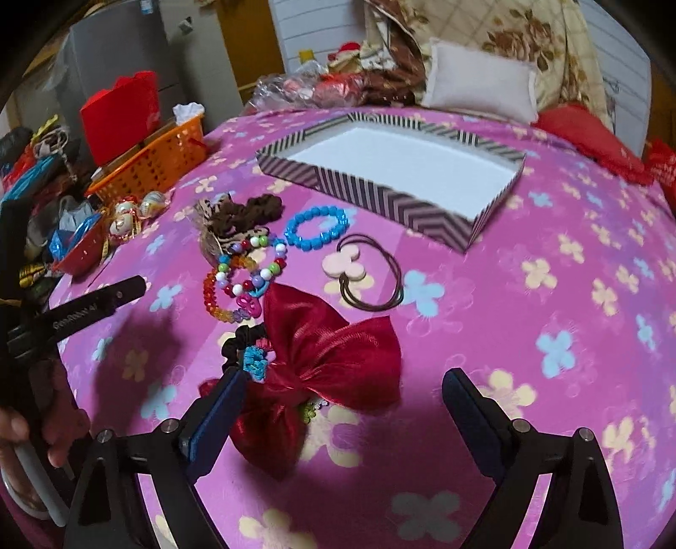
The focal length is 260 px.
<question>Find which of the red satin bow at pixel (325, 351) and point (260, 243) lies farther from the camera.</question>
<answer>Point (260, 243)</answer>
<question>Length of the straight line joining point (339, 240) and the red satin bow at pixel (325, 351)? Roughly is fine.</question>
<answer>133 mm</answer>
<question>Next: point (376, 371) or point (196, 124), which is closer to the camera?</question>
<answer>Point (376, 371)</answer>
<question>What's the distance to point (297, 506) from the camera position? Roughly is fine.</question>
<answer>109 mm</answer>
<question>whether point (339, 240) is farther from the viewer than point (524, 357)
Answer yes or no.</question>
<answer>Yes</answer>
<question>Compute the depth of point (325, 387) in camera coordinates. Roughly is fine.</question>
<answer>121 mm</answer>
